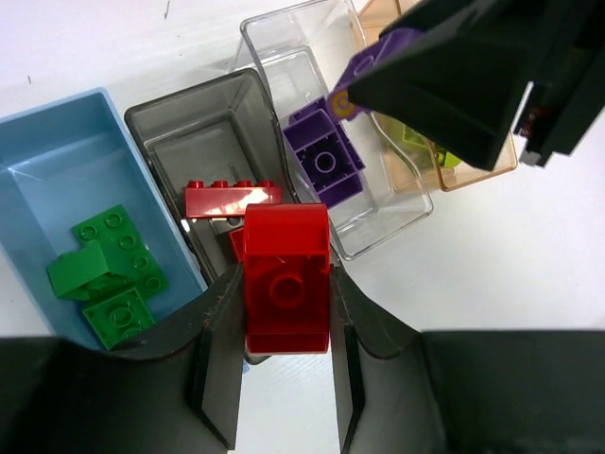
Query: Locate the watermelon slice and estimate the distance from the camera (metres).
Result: No watermelon slice in view, so I can't say.
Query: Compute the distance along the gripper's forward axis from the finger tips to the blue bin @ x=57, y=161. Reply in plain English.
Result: About 0.102 metres.
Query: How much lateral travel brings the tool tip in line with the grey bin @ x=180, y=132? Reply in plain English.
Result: Close to 0.082 metres left.
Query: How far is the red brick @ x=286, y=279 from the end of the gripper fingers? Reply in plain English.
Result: 0.014 metres from the fingertips.
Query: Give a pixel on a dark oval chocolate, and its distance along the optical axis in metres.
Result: I can't see the dark oval chocolate here.
